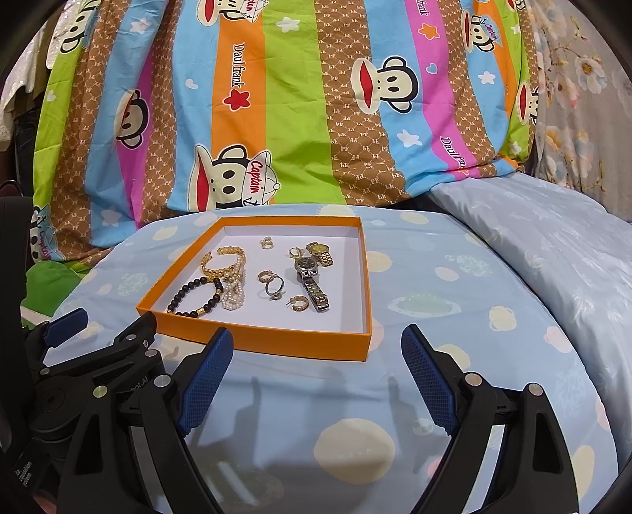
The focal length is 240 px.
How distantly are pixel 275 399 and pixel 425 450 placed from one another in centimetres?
10.6

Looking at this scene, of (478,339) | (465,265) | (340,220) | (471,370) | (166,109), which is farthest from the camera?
(166,109)

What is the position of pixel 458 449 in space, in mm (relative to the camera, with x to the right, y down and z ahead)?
(35, 45, 40)

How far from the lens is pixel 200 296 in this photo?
0.243 metres

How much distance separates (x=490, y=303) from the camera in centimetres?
21.4

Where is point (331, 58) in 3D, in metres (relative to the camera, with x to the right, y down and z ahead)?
(0.039, -0.551, 0.478)

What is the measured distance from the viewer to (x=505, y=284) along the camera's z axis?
238 millimetres

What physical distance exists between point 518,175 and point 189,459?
0.985 metres

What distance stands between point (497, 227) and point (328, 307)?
29.1cm

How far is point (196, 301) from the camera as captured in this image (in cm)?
23.5

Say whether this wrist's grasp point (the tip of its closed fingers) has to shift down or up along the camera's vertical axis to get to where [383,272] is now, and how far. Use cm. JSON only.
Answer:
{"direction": "up", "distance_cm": 2.9}

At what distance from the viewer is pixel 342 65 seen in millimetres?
488

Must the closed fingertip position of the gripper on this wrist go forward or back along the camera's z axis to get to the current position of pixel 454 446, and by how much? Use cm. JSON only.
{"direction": "back", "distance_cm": 8.8}

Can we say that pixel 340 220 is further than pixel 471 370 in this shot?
Yes

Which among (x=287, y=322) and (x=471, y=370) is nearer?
(x=471, y=370)

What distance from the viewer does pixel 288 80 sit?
0.487 m

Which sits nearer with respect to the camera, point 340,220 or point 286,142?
point 340,220

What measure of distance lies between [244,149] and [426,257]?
454 mm

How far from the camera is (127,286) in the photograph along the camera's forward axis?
25.9 centimetres

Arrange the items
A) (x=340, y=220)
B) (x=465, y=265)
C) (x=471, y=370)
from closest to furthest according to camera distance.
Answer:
(x=471, y=370) < (x=465, y=265) < (x=340, y=220)

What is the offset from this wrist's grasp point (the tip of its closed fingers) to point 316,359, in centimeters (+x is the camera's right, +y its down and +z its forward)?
(-0.2, 3.5, 4.9)

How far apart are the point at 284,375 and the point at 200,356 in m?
0.098

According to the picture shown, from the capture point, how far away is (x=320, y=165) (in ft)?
1.730

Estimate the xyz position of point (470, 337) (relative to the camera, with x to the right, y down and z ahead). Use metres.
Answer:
(0.137, 0.064, 0.182)

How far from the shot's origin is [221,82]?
1.484 feet

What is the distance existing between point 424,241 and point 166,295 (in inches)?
13.37

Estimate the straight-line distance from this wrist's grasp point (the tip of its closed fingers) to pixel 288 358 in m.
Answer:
0.065
